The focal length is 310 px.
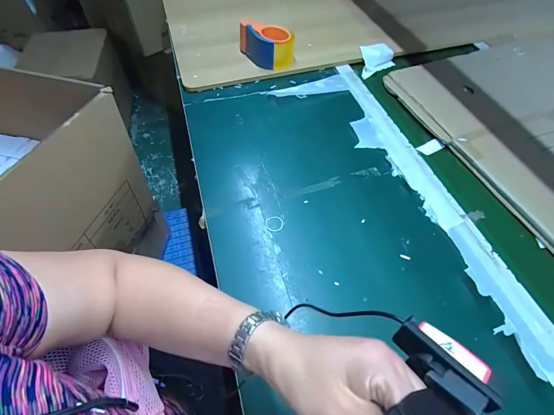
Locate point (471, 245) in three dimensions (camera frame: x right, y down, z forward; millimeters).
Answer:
(324, 63, 512)

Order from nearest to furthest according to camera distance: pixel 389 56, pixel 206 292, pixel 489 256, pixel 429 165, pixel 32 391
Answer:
pixel 32 391, pixel 206 292, pixel 489 256, pixel 429 165, pixel 389 56

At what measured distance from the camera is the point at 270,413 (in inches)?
15.06

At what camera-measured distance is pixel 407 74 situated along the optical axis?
0.778 metres

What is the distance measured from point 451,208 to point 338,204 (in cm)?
20.3

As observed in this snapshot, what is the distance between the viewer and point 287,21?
0.869 m

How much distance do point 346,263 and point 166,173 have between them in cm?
133.3

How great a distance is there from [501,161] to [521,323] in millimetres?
323

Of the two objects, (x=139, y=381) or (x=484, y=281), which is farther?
(x=484, y=281)

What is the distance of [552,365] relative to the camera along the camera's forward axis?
40.7 cm

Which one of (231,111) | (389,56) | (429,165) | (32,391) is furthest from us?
(389,56)

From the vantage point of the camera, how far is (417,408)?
0.620 feet

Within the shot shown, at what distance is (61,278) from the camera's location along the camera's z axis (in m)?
0.265

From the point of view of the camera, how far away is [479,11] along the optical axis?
1.025 meters

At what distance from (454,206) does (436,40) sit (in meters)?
0.612

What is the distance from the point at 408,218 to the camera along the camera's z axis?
1.785 feet

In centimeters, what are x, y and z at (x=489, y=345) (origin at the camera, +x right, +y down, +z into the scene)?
(29.7, 19.2, 42.8)

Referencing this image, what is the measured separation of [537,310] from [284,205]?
16.40 inches

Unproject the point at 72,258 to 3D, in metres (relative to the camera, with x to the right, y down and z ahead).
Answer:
(-0.196, 0.049, 0.295)

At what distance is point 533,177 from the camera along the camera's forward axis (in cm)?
57.9

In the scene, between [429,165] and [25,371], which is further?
[429,165]

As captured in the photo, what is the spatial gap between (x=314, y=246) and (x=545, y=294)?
1.171 ft

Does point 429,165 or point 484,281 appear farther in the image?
point 429,165
